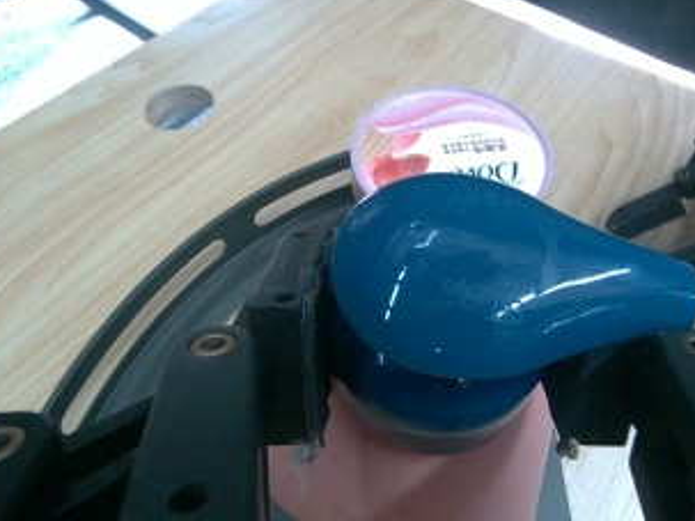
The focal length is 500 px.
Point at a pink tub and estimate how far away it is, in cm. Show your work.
Pixel: (453, 145)
Edges: (351, 144), (542, 141)
Size in pixels = √((542 − 351)² + (144 − 141)²) = 191 px
Actual size ≈ 9.2 cm
Distance = focal length × actual size / size in pixels = 500 × 9.2 / 191 = 24.1 cm
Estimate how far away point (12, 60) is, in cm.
138.7
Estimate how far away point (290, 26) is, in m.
0.422
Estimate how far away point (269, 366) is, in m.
0.077
